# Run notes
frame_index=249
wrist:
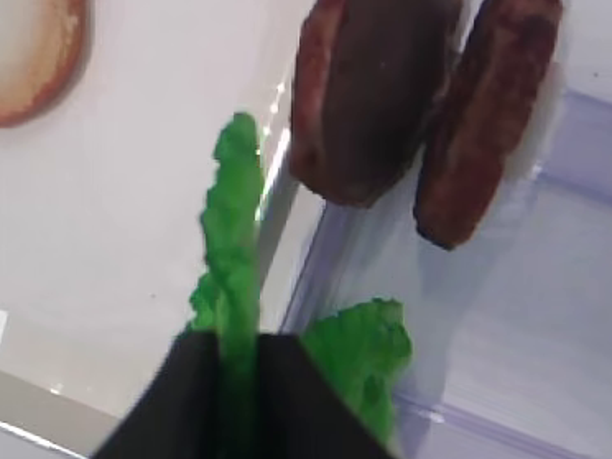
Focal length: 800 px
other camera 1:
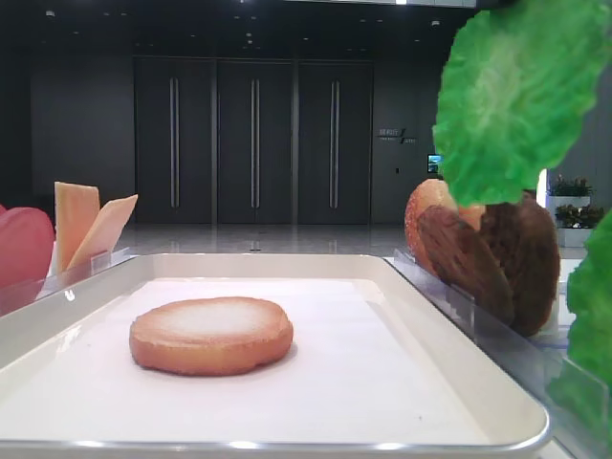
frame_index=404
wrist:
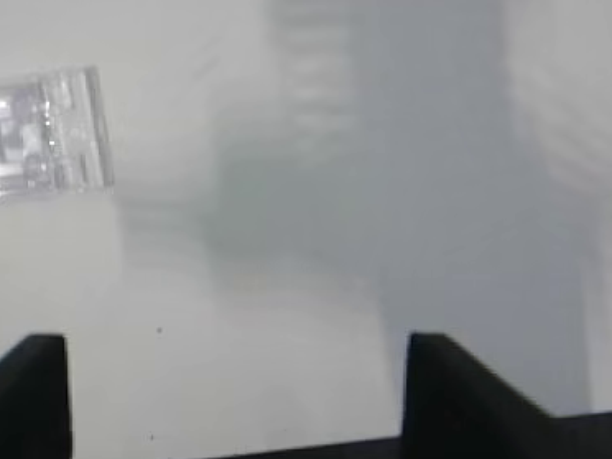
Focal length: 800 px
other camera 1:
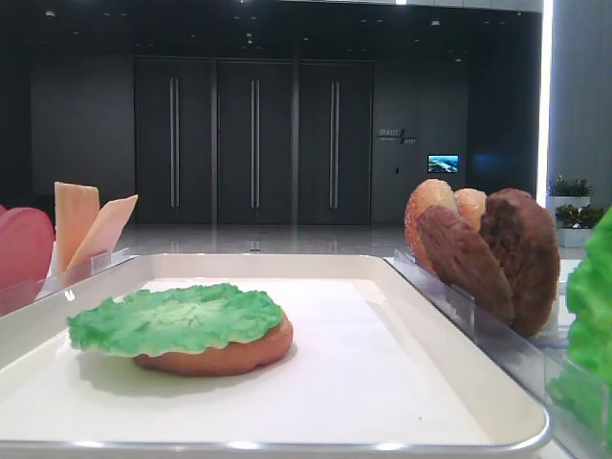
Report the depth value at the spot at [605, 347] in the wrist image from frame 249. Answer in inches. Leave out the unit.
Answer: 12.0
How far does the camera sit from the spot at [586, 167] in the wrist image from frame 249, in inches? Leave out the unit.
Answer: 11.6
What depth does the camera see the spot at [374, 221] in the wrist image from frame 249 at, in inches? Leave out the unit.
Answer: 12.0
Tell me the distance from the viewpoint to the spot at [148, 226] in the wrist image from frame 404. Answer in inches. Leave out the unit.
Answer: 9.9
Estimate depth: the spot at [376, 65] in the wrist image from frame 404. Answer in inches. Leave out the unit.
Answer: 9.9
